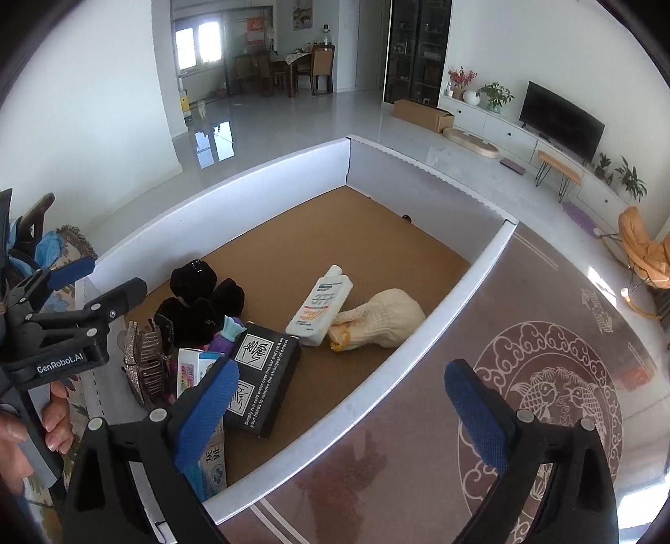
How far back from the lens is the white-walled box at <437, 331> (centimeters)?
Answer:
17.4
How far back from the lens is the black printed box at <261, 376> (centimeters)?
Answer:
21.3
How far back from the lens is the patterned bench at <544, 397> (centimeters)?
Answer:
22.8
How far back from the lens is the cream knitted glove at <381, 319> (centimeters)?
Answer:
24.4
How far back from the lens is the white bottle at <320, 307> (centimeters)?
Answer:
26.7
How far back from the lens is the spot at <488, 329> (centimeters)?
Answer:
29.1
